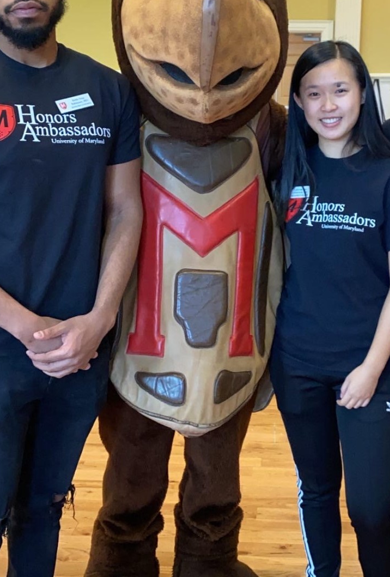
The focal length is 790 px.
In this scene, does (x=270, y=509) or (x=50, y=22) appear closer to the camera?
(x=50, y=22)

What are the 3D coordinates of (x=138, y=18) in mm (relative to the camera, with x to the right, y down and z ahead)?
(-103, -496, 1491)

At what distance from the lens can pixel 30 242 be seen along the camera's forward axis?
130 centimetres

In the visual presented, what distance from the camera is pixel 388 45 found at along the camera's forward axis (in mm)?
6649

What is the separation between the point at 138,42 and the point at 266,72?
246mm

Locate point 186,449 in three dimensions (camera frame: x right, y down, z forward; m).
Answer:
(-0.02, 0.36, 1.77)

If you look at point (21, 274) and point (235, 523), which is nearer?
point (21, 274)

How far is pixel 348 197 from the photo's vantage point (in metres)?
1.45

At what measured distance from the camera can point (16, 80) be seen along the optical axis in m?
1.30

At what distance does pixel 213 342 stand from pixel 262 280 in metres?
0.17

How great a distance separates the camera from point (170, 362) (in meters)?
1.54

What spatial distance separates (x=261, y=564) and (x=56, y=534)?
2.42 feet

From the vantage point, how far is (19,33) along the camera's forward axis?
128 cm

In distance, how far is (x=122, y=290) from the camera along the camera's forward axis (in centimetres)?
142

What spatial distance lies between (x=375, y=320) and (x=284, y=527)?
99 cm

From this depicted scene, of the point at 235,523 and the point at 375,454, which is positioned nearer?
the point at 375,454

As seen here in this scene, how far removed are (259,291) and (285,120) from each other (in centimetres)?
39

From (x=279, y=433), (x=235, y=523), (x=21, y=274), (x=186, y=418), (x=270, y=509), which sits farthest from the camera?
(x=279, y=433)

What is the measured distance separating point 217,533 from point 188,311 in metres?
0.59

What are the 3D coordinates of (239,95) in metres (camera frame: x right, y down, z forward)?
(0.08, -0.36, 1.48)

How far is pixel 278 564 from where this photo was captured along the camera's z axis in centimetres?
202

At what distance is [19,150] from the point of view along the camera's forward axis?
4.14 ft

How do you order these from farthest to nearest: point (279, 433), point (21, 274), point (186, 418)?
point (279, 433)
point (186, 418)
point (21, 274)
